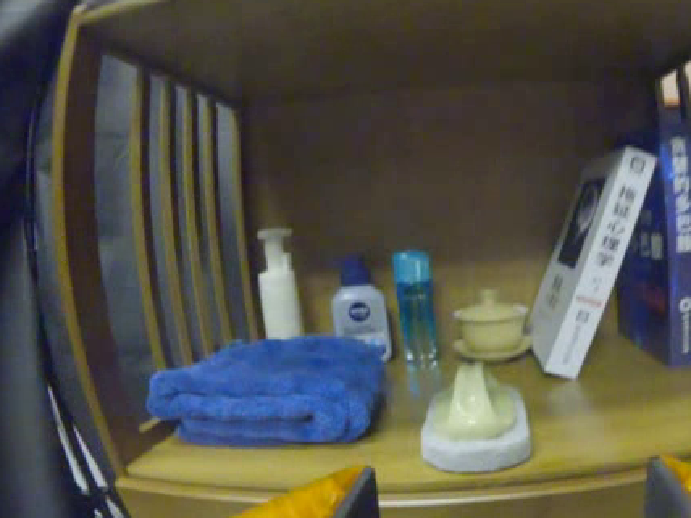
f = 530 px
1. what depth is the wooden cabinet seen at (x=451, y=23) at
Use mm. Format: JSON
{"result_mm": 409}
2. what depth is the lidded teacup seen at (x=489, y=325) at
Use mm. Format: JSON
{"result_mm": 521}
3. what depth is the folded blue towel seen at (x=270, y=388) at
Use mm. Format: JSON
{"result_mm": 383}
4. what depth is the spot at pixel (x=509, y=175) at
Use mm. Format: JSON
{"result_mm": 616}
5. what depth is the countertop seen at (x=648, y=410) at
Use mm. Format: JSON
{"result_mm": 342}
6. what depth is the spot at pixel (x=226, y=263) at
Use mm. Format: JSON
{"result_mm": 636}
